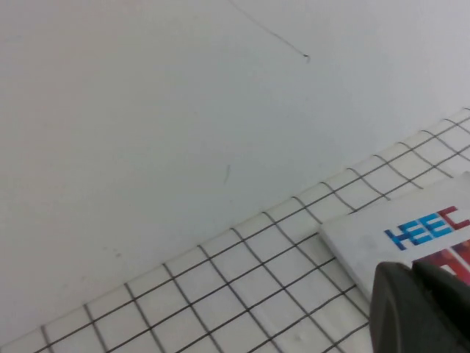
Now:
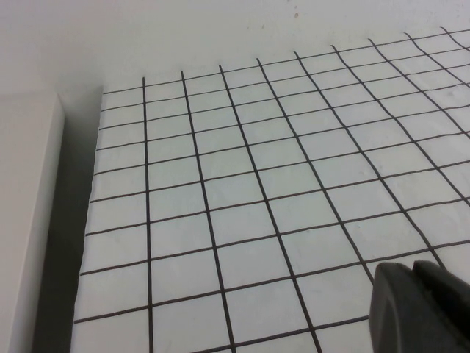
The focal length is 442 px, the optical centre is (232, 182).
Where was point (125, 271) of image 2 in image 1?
out of view
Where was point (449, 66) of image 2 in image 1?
[289, 279]
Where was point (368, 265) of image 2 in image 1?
out of view
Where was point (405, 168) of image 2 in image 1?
out of view
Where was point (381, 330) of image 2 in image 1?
on the gripper
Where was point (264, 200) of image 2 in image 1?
out of view
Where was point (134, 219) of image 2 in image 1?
out of view
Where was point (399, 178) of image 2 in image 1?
out of view
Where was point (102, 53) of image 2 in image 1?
out of view
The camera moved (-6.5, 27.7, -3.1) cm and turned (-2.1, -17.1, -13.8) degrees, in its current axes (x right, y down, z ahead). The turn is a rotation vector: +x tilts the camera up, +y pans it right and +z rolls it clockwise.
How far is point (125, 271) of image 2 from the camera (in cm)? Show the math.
Same point in image 1: out of view, so can't triangulate
Estimated depth ~ 34.8 cm
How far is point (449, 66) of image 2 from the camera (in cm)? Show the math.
Same point in image 1: (289, 279)
Lens distortion: small
With the camera's turn undone = (289, 279) rotated by (2.1, 17.1, 13.8) degrees = (405, 297)
Disparity in y = 297 - 66 = 231 px
Pixels from centre = 297 - 182 = 115 px
Depth = (focal length * move down - pixels from centre * move ahead) / disparity = (442 * 27.7 - 115 * (-3.1)) / 231 = (12243.4 - (-356.5)) / 231 = 12599.9 / 231 = 54.5 cm
